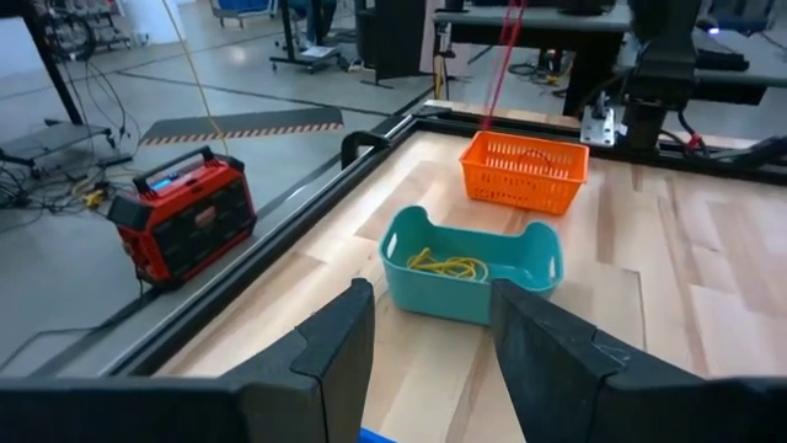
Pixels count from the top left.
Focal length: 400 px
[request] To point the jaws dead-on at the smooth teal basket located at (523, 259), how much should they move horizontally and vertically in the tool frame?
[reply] Right: 11.3 cm, down: 11.0 cm.
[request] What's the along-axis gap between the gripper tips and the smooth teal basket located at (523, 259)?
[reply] 26.2 cm.
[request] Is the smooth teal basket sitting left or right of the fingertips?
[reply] Right.
